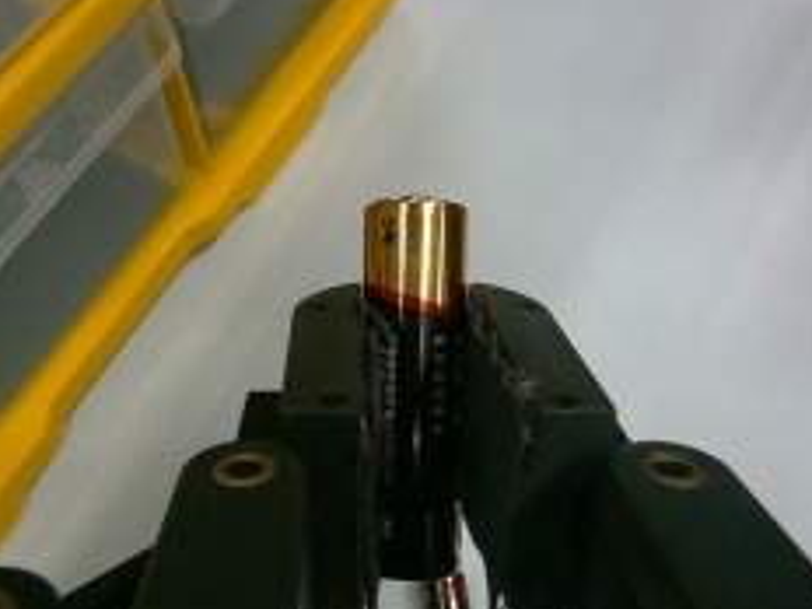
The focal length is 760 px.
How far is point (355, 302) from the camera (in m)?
0.093
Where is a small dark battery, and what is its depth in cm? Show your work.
Pixel: (411, 225)
Opposite edges: (414, 197), (414, 579)
Size in the image = 579 - 197 = 382 px
True size ≈ 4.6 cm
Distance = focal length · true size / size in the image = 760 · 4.6 / 382 = 9.2 cm
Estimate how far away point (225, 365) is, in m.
0.272
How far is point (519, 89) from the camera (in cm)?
32.1
